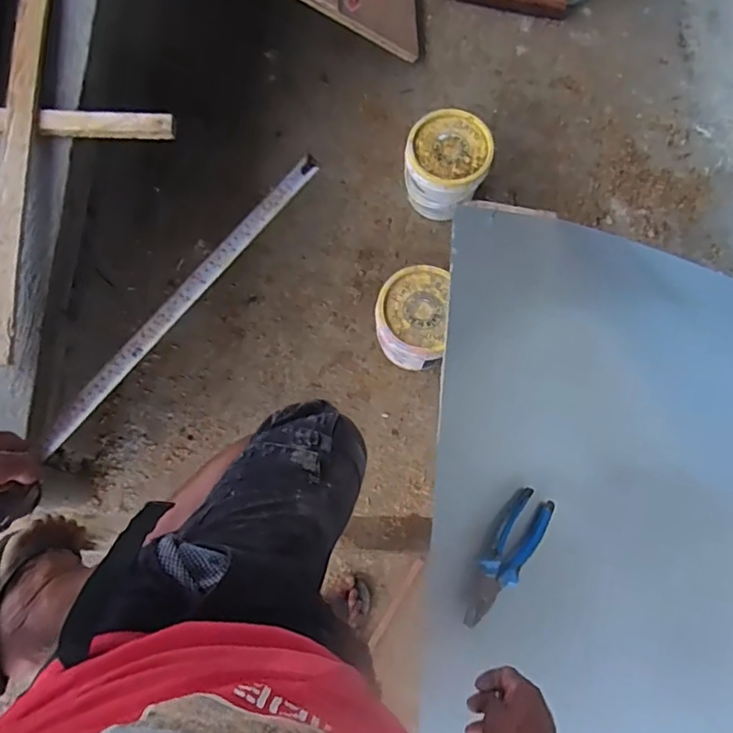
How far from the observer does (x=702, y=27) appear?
1.672 metres

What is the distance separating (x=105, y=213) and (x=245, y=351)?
1.479ft

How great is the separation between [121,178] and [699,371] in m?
1.312

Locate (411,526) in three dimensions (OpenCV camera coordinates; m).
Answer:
(0.065, 0.234, 0.835)

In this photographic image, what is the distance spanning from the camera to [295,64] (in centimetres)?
156.1

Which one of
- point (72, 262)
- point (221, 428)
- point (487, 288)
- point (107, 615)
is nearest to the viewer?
point (107, 615)

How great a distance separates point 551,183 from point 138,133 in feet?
3.541

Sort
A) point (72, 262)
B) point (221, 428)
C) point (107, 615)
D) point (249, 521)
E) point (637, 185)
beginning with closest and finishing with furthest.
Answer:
1. point (107, 615)
2. point (249, 521)
3. point (72, 262)
4. point (221, 428)
5. point (637, 185)

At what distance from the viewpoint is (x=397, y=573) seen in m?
1.312

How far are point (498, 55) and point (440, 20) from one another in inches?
7.78

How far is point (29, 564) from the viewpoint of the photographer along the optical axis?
2.161ft

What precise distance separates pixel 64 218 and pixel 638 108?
148.4cm

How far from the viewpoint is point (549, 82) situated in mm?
1598

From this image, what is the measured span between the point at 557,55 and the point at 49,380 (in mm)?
1548

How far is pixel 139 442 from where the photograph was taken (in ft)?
4.493

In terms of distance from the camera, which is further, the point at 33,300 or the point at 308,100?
the point at 308,100

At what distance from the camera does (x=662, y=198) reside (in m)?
1.531

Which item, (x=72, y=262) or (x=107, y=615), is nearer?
(x=107, y=615)

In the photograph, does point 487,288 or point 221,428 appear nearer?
point 487,288

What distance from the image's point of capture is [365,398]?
1.408m

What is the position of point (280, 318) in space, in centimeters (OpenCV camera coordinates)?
(-21.7, -12.2, 144.7)

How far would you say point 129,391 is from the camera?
1.386m

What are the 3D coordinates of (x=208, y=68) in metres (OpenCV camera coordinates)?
(-0.409, -0.773, 1.485)
